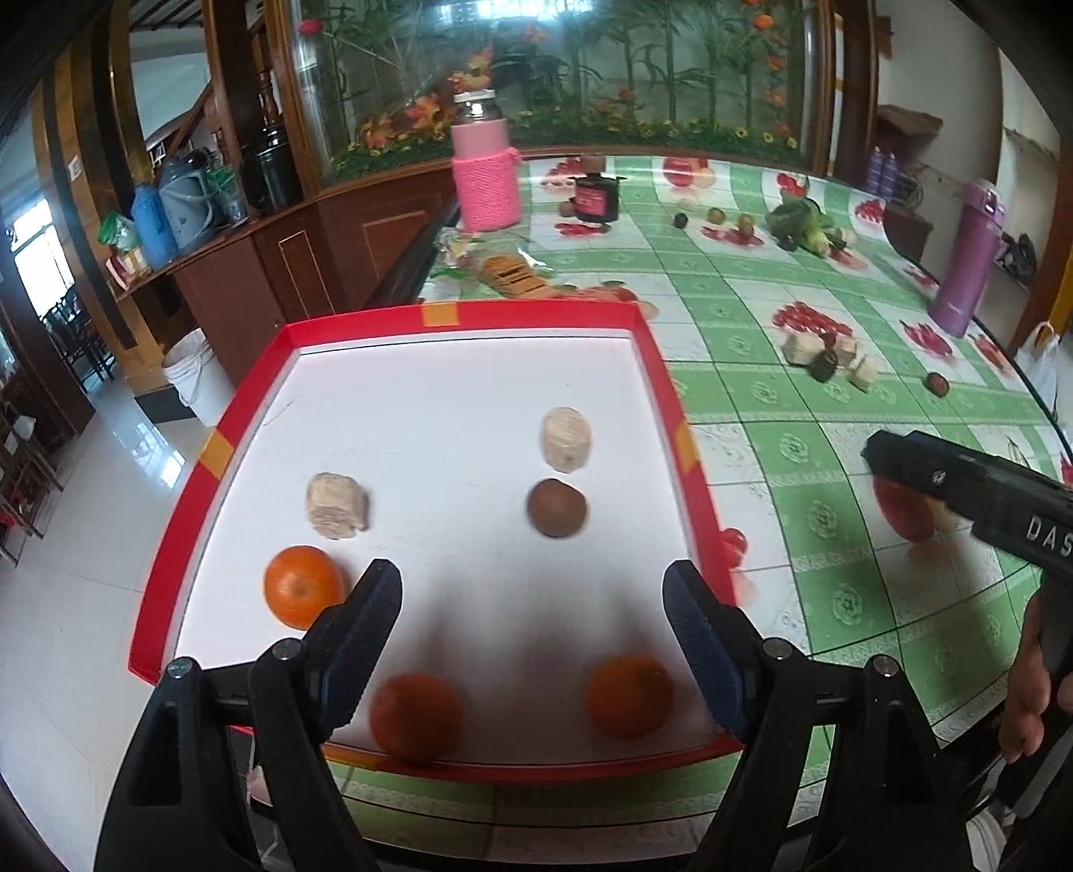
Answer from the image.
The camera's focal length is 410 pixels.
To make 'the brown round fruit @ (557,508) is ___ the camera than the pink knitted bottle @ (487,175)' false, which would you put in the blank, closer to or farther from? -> Farther from.
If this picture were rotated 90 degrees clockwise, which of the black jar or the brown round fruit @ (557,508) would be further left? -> The brown round fruit.
